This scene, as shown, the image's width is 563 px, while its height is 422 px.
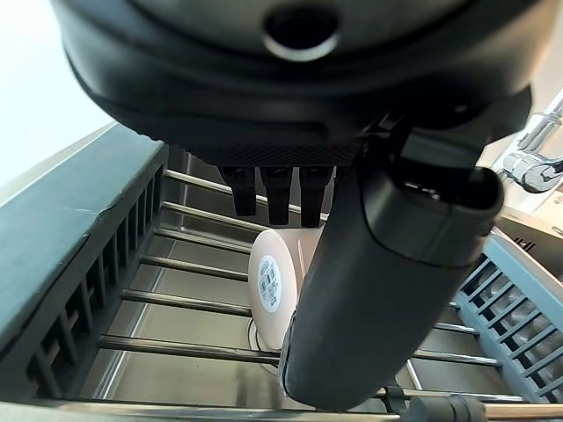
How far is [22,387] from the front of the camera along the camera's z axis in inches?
3.02

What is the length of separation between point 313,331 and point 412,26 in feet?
0.24

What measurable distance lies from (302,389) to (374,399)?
0.262ft

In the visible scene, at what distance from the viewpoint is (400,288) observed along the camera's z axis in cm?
6.1

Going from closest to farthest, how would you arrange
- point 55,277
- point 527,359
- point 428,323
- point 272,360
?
point 428,323 → point 55,277 → point 272,360 → point 527,359

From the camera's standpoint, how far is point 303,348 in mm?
85

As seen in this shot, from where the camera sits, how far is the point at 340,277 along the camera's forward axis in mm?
66

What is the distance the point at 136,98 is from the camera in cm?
5.0

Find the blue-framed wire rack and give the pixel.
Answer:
(519, 300)

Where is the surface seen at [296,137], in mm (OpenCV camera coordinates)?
(0, -19, 61)

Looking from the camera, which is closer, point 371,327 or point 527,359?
point 371,327

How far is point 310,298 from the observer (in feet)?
0.25

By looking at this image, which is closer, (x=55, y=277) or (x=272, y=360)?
(x=55, y=277)

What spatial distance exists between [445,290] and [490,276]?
0.962ft

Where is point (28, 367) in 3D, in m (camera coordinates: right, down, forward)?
(-0.080, 0.044, 0.079)

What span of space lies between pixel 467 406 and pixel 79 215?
0.17 m

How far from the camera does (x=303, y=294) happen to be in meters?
0.08

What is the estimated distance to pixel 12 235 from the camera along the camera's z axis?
8.8cm
